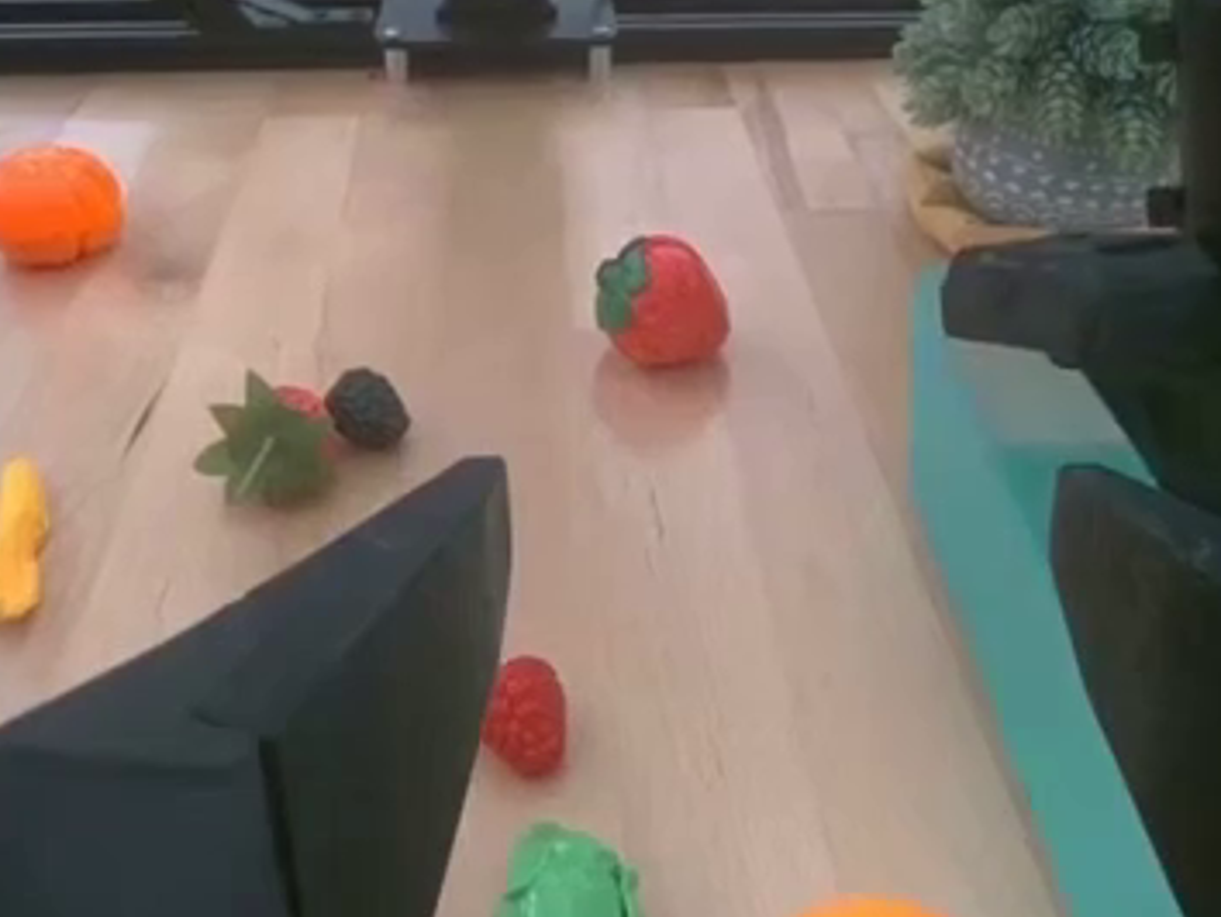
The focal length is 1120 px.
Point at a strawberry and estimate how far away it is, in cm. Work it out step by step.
Position in the image: (660, 301)
Edge pixels: (624, 249), (690, 359)
Apparent span = sqrt((690 - 624)^2 + (359 - 249)^2) = 128 px
Actual span ≈ 4.4 cm
Distance from the camera = focal length * actual span / apparent span = 1120 * 4.4 / 128 = 38.5 cm
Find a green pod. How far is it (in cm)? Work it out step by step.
Position in the image: (570, 911)
Edge pixels: (501, 899), (639, 899)
Apparent span = 639 - 501 = 138 px
Actual span ≈ 2.8 cm
Distance from the camera = focal length * actual span / apparent span = 1120 * 2.8 / 138 = 22.7 cm
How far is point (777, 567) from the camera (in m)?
0.33
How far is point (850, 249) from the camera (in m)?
0.47
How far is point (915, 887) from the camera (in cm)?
25.2
